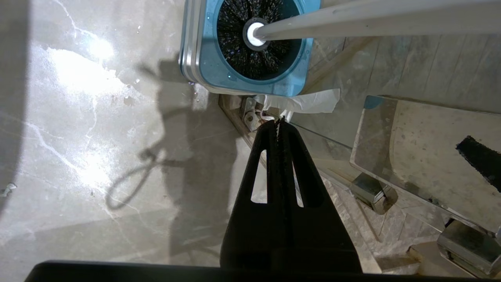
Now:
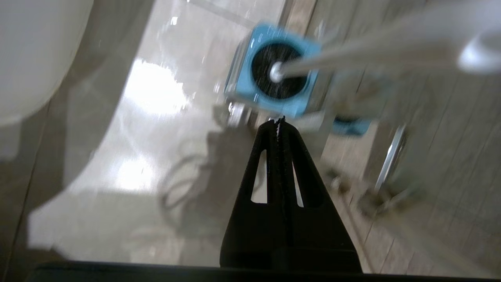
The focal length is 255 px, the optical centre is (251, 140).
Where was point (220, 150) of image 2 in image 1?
[190, 142]
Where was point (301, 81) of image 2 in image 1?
[293, 44]
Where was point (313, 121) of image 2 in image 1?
[317, 101]
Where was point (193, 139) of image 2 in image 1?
[151, 136]
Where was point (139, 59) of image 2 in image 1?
[41, 38]
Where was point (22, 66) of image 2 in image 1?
out of view
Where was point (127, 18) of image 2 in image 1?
out of view
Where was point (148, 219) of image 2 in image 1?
[118, 242]
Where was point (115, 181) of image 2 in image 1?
[60, 210]
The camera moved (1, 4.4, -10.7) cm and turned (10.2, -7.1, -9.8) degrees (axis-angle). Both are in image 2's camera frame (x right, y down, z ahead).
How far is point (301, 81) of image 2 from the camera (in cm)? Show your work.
Same point in image 1: (293, 44)
Lens distortion: small
Without the rotation = (293, 44) rotated by (-10.2, 7.1, 9.8) degrees = (335, 102)
Shift in x = 335 - 301 = 34 px
Pixels from centre = 335 - 251 = 84 px
Depth = (focal length * move right - pixels from centre * move ahead) / shift = (255 * 1 - 84 * (-10.7)) / 34 = (255 - (-898.8)) / 34 = 1153.8 / 34 = 33.9 cm
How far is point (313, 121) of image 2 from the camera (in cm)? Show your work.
Same point in image 1: (317, 101)
Lens distortion: small
Without the rotation = (317, 101) rotated by (-10.2, 7.1, 9.8) degrees = (353, 161)
Shift in x = 353 - 313 = 40 px
Pixels from centre = 353 - 251 = 102 px
Depth = (focal length * move right - pixels from centre * move ahead) / shift = (255 * 1 - 102 * (-10.7)) / 40 = (255 - (-1091.4)) / 40 = 1346.4 / 40 = 33.7 cm
